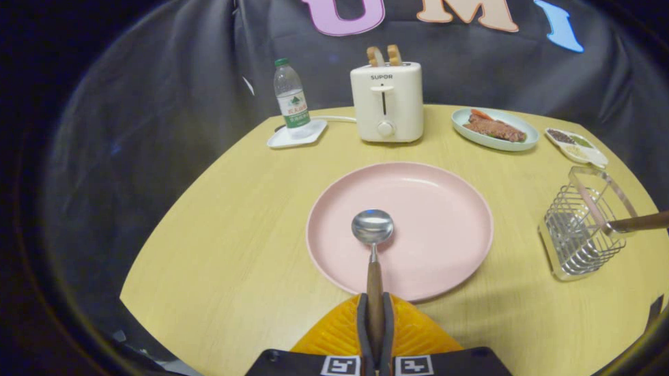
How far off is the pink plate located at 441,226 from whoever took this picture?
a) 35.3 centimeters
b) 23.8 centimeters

b

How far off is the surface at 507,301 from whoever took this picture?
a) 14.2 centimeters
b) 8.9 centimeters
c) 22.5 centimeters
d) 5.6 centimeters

a

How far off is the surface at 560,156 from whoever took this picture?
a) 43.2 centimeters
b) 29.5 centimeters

b

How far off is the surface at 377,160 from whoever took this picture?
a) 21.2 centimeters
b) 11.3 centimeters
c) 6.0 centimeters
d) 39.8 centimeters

d

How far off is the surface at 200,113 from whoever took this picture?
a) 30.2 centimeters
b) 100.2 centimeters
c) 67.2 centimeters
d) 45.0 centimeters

c

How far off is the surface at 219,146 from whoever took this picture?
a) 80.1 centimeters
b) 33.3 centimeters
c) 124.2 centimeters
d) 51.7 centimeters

a

